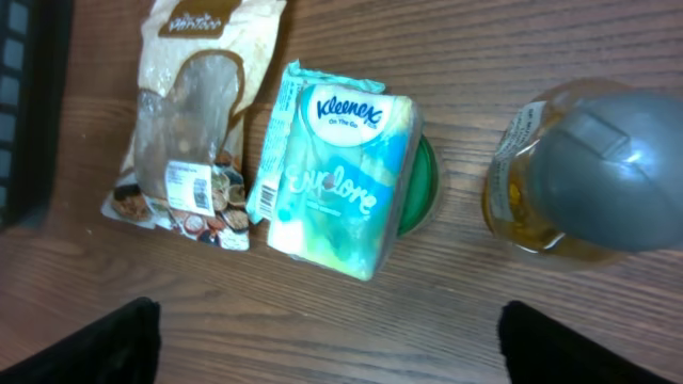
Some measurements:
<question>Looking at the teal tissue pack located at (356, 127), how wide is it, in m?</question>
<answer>0.054 metres.</answer>
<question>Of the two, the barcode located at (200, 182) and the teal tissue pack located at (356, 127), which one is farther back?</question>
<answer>The barcode.</answer>
